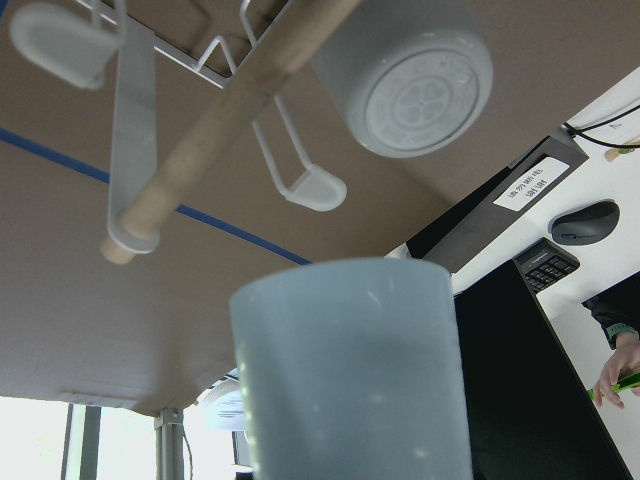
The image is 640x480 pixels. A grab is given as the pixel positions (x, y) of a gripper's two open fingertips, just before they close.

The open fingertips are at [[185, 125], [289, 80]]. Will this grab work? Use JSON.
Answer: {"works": false, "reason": "misses"}

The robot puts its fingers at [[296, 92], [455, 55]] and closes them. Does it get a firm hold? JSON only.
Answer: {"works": false, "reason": "misses"}

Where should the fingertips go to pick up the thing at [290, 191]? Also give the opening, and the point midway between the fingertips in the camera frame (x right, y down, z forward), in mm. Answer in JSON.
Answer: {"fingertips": [[242, 164], [352, 133]], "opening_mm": 53, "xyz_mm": [-11, -42, 216]}

